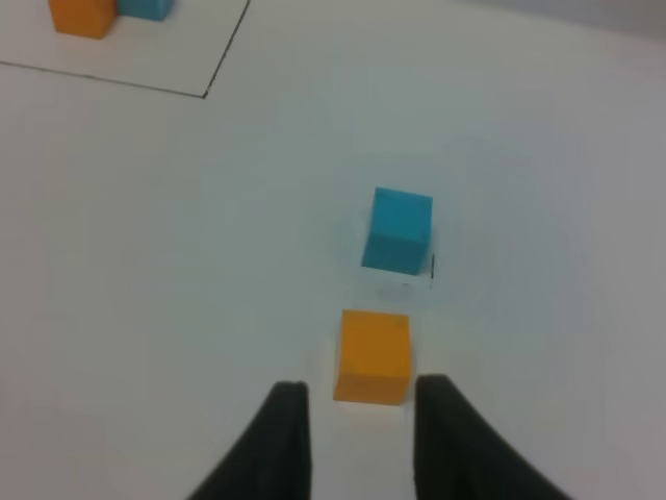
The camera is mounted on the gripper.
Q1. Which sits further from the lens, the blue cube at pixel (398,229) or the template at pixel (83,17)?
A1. the template

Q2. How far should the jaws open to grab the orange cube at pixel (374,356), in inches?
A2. 1.6 inches

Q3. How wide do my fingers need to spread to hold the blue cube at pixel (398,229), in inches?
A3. 1.6 inches

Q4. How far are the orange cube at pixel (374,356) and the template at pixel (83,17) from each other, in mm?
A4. 400 millimetres

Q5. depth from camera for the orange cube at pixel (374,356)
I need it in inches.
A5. 13.8 inches

